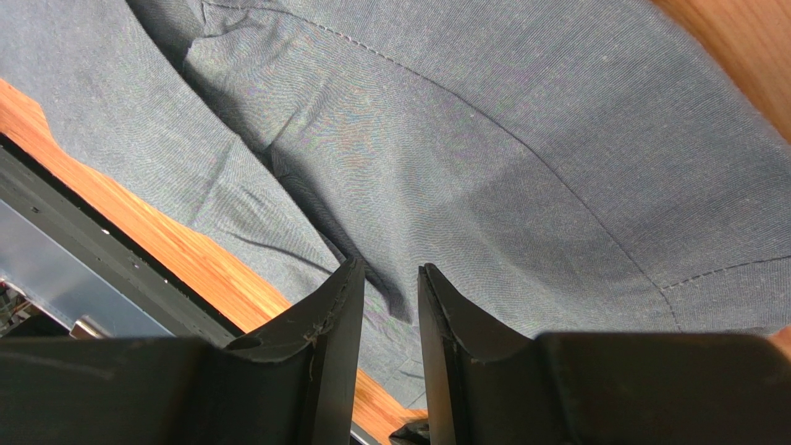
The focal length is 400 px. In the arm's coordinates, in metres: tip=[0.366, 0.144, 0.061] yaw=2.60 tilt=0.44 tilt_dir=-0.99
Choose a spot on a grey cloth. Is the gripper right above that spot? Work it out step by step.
Grey cloth: pixel (520, 143)
Spot straight below the gripper: (419, 214)
Offset right in the image ≈ 0.036 m
Offset up in the image ≈ 0.044 m
Image right, in the arm's axes = (cos(yaw), sin(yaw)) = (cos(2.60), sin(2.60)) = (-0.857, 0.516)
Image up, in the arm's axes = (-sin(yaw), cos(yaw)) = (-0.516, -0.857)
Move = offset right · image right + offset up · image up = 0.036 · (-0.857, 0.516) + 0.044 · (-0.516, -0.857) = (-0.054, -0.019) m
New position = tip + move = (0.366, 0.144) + (-0.054, -0.019) = (0.312, 0.125) m
Length of the move = √((-0.054)² + (-0.019)²) = 0.057 m
Lined up (within 0.02 m)? 0.057 ≥ 0.02, so no
